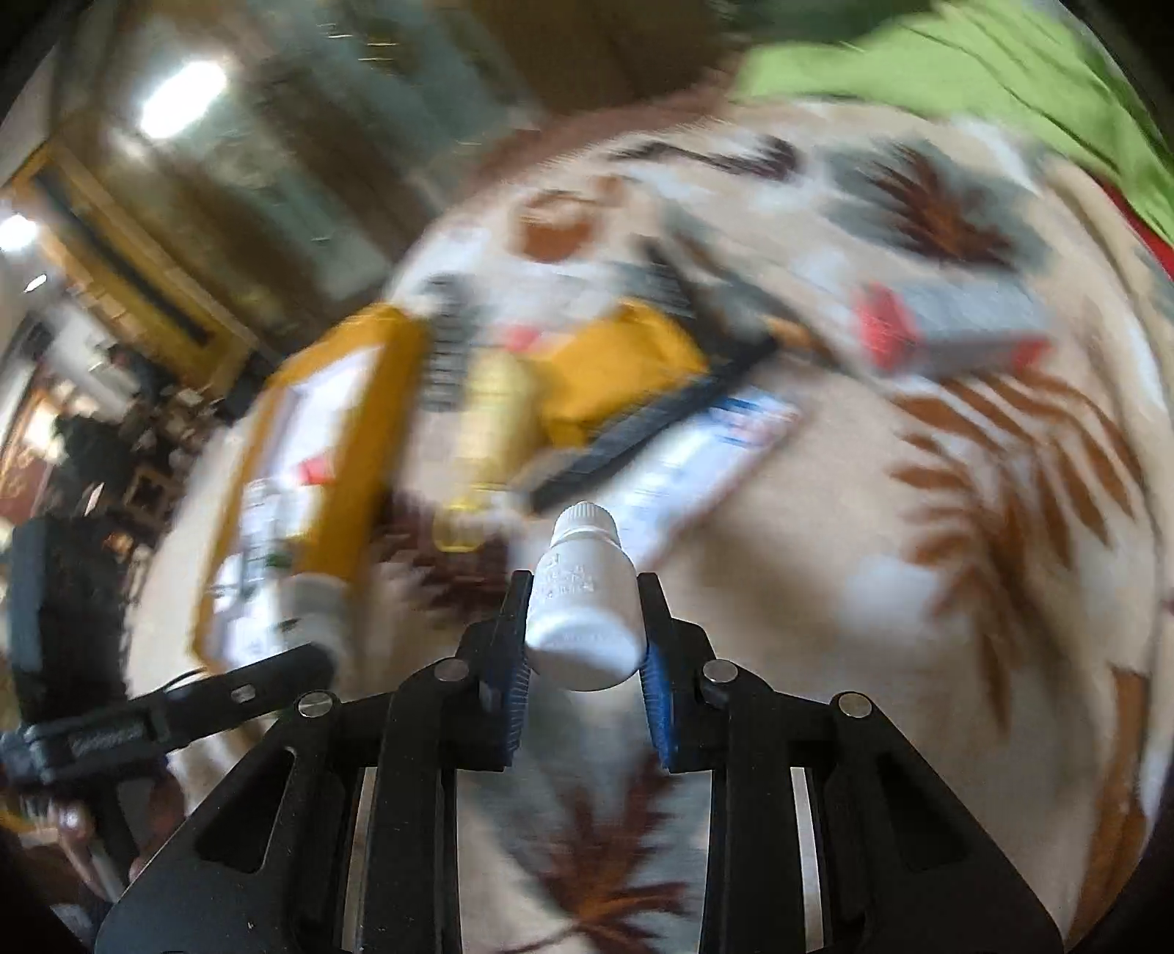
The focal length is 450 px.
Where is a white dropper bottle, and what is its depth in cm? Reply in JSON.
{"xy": [585, 621], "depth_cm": 8.7}
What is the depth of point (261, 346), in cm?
216.0
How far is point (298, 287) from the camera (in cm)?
159.0
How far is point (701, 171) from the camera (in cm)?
28.5
